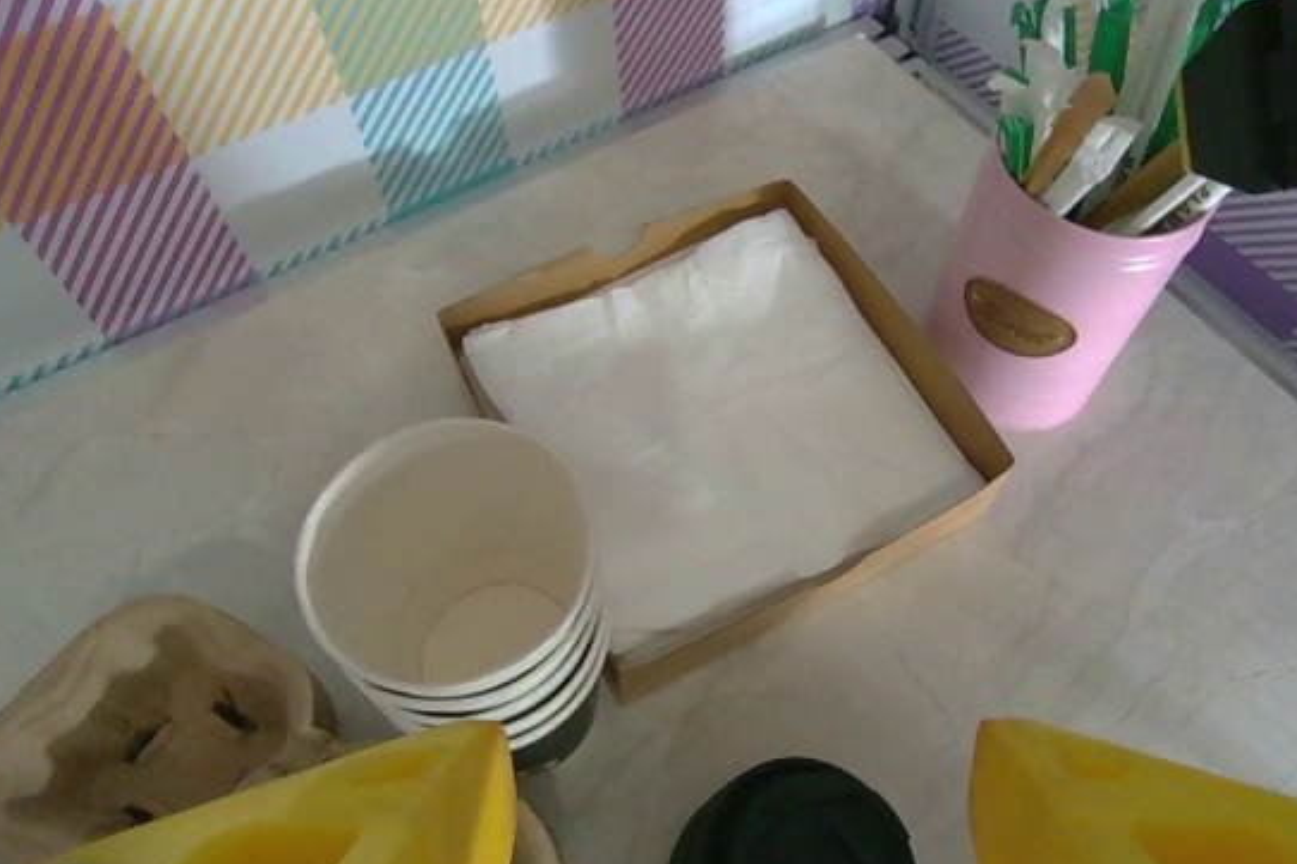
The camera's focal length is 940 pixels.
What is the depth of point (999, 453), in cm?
45.0
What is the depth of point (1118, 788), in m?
0.075
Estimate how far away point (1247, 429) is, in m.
0.530
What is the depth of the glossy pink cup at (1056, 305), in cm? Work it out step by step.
Physical span ≈ 9.4 cm
Endpoints: (947, 267), (1132, 332)
Span in the image = √((1132 - 947)² + (332 - 267)²) = 196 px
Depth = focal length × physical span / span in the image = 940 × 9.4 / 196 = 45.1 cm
